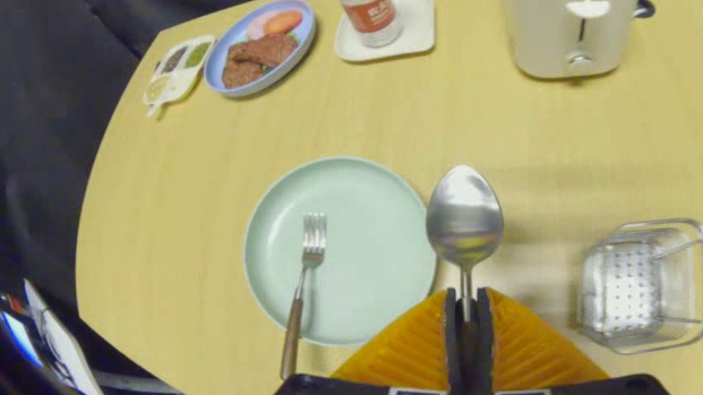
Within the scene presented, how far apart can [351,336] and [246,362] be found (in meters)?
0.15

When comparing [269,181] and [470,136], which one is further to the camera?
[269,181]

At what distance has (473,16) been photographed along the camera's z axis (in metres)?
0.41

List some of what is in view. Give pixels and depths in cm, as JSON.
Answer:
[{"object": "bench", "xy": [194, 172], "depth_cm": 48.9}, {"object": "plate", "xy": [375, 229], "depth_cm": 35.1}, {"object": "spoon", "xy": [465, 223], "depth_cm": 15.4}]

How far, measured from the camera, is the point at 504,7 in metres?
0.36

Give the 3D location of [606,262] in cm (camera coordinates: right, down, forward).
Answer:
(20.9, 7.5, 25.4)

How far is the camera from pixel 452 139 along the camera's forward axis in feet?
1.19

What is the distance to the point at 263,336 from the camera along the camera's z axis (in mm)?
366

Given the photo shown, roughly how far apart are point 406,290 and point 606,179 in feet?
0.73

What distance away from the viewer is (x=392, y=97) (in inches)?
16.15

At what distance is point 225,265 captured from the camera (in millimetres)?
415

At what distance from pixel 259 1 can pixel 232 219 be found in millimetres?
491

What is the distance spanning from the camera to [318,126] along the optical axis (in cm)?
43.4

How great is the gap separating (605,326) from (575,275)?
0.201 ft

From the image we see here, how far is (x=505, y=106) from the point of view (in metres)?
0.35

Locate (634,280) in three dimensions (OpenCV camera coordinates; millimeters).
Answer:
(229, 96, 238)

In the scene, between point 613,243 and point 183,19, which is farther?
point 183,19

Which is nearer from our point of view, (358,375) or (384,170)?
(358,375)
